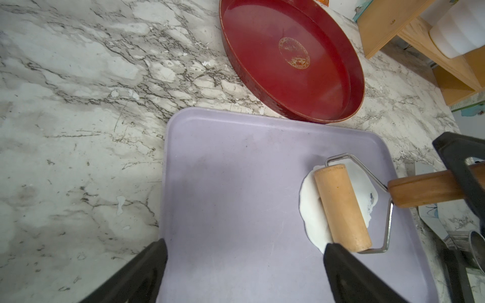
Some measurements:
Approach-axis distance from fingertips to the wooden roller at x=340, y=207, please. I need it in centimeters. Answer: 9.3 cm or so.
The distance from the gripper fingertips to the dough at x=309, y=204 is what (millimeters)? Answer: 160 mm, roughly.
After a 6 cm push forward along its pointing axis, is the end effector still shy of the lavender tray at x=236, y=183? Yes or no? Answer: yes
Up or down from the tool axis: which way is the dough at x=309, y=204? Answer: To aim directly at the dough at x=309, y=204, the end effector must shift, in its own frame, down.
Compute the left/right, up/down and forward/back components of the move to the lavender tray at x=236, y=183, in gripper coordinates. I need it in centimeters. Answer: Move the gripper 1.0 cm to the left, 3.2 cm down and 10.3 cm forward.
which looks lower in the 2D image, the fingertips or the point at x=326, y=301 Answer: The point at x=326, y=301 is lower in the 2D image.
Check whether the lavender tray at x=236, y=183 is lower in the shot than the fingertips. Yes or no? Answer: No.
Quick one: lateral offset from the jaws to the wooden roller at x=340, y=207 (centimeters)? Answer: About 11.5 cm to the right.
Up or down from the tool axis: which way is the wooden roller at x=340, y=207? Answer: Move down.
